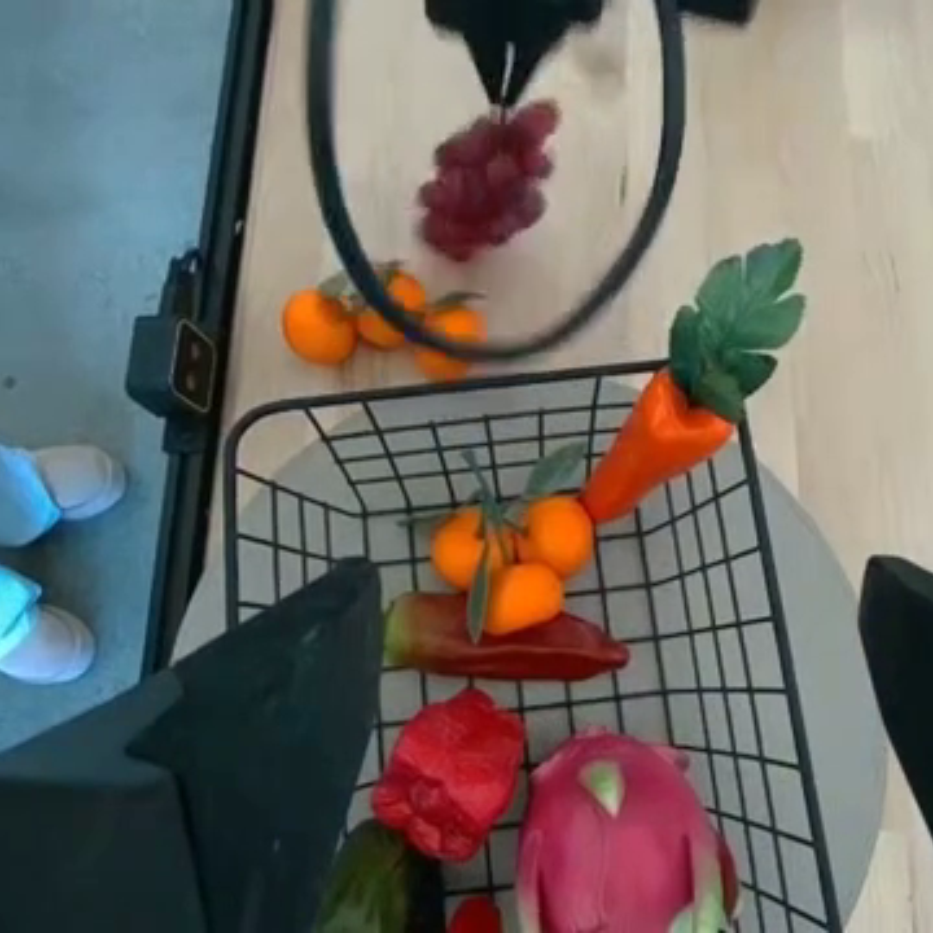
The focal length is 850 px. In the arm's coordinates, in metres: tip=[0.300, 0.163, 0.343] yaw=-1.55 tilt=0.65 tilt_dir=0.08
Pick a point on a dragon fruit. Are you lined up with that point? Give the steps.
Dragon fruit: at (605, 830)
Where the gripper would land if lowered straight down: (576, 694)
Offset right in the picture ≈ 0.010 m
Offset up in the picture ≈ -0.056 m
Picture right, in the arm's axes = (cos(yaw), sin(yaw)) = (cos(-1.55), sin(-1.55)) = (0.021, -1.000)
Picture up, in the arm's axes = (-sin(yaw), cos(yaw)) = (1.000, 0.021)
Move = offset right * picture right + offset up * picture up = 0.010 * (0.021, -1.000) + (-0.056) * (1.000, 0.021) = (-0.056, -0.011) m
Goal = tip + move = (0.300, 0.163) + (-0.056, -0.011) = (0.244, 0.152) m
Length of the move = sqrt((-0.056)^2 + (-0.011)^2) = 0.057 m
Lined up (within 0.02 m)? 0.057 >= 0.02, so no
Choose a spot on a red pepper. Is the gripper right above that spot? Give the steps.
Red pepper: at (506, 644)
Where the gripper would land if lowered straight down: (576, 694)
Offset right in the picture ≈ -0.036 m
Offset up in the picture ≈ 0.023 m
Picture right, in the arm's axes = (cos(yaw), sin(yaw)) = (cos(-1.55), sin(-1.55)) = (0.021, -1.000)
Picture up, in the arm's axes = (-sin(yaw), cos(yaw)) = (1.000, 0.021)
Move = offset right * picture right + offset up * picture up = -0.036 * (0.021, -1.000) + 0.023 * (1.000, 0.021) = (0.022, 0.036) m
Goal = tip + move = (0.300, 0.163) + (0.022, 0.036) = (0.322, 0.199) m
Length of the move = sqrt(0.022^2 + 0.036^2) = 0.042 m
Lined up (within 0.02 m)? 0.042 >= 0.02, so no
